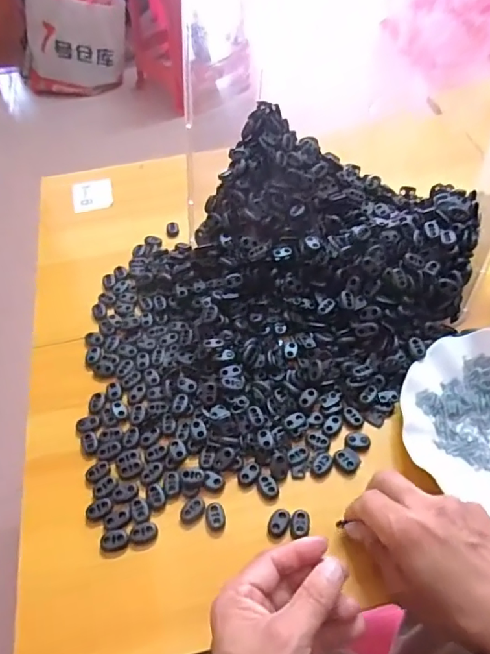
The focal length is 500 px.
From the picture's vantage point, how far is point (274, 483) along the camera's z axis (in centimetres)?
41.4

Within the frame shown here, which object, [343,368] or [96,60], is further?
[96,60]

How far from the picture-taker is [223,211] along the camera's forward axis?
0.541 m

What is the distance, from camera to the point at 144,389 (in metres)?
0.475

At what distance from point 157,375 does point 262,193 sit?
222 mm

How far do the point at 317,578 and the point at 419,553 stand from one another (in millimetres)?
66

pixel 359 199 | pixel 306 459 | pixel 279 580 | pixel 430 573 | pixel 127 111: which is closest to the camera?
pixel 430 573

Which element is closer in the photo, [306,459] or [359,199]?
[306,459]

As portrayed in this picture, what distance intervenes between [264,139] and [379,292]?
21.6 centimetres

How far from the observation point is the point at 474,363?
0.465 metres

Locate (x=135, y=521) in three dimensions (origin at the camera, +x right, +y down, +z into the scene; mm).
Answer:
(-87, 154, 400)

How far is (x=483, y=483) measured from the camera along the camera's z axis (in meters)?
0.409

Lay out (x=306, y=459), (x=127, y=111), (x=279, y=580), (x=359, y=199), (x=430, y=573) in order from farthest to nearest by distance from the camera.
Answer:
(x=127, y=111), (x=359, y=199), (x=306, y=459), (x=279, y=580), (x=430, y=573)

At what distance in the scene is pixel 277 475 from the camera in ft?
1.371

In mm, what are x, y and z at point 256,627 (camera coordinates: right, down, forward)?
(7, 177, 296)

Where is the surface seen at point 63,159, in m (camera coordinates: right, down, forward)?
(-0.772, -0.714, 2.149)

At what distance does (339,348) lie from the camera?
47.6 centimetres

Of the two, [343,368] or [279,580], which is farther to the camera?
[343,368]

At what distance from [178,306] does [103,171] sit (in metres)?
0.300

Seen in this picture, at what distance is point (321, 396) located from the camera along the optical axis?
17.93 inches

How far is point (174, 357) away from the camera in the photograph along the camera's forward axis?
0.493 meters

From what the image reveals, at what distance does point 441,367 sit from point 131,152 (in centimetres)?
190.3

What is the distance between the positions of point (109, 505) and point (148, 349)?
6.13 inches
